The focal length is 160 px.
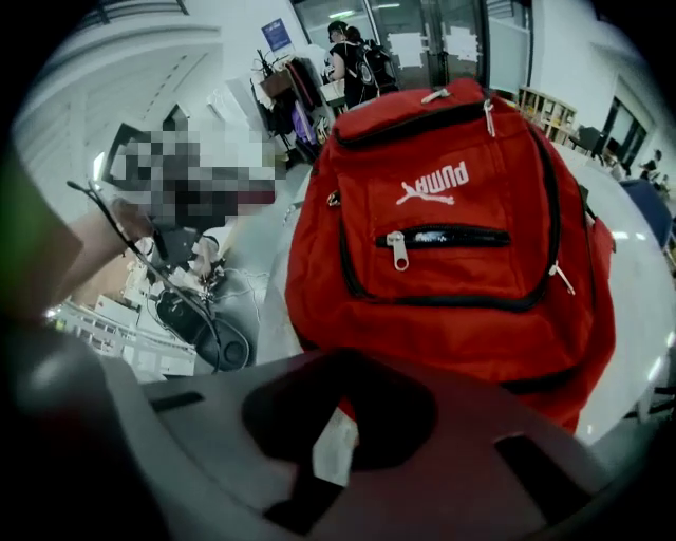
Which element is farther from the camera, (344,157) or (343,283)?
(344,157)

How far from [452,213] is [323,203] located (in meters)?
0.155

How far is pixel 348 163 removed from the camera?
0.190 m

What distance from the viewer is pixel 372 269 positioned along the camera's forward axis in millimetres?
146

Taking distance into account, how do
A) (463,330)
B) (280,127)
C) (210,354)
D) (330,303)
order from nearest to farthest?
1. (463,330)
2. (330,303)
3. (210,354)
4. (280,127)

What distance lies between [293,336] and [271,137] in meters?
2.867

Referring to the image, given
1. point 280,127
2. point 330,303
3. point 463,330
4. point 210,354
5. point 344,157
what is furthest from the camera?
point 280,127

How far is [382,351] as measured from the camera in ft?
0.367

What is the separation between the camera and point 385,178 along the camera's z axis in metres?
0.177

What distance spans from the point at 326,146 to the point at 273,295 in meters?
0.247

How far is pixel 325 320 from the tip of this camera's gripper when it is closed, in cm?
2.4

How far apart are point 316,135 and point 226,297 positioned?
7.340ft

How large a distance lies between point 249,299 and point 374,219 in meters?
1.350

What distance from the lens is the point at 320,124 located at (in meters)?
1.731

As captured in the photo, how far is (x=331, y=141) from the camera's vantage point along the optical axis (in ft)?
0.693

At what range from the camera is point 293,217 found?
25.2cm

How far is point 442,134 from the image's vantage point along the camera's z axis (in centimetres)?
12.2

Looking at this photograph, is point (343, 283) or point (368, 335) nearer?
point (368, 335)

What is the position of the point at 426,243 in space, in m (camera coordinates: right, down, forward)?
(0.073, -0.022, 0.133)

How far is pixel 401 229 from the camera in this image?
0.145 meters

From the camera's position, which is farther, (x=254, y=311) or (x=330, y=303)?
(x=254, y=311)

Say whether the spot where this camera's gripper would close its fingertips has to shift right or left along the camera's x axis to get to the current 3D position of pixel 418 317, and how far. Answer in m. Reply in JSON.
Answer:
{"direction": "right", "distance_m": 0.059}

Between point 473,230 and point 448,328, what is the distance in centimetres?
8.8

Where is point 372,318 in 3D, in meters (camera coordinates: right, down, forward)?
(0.020, 0.037, 0.112)

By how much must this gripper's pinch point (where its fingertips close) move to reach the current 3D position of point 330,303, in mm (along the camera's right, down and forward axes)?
(-6, -22, 32)

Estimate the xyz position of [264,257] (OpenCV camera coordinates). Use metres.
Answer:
(-0.745, -0.103, 1.385)

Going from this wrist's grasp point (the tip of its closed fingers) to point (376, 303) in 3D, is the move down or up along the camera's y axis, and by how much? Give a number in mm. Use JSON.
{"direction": "up", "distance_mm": 25}
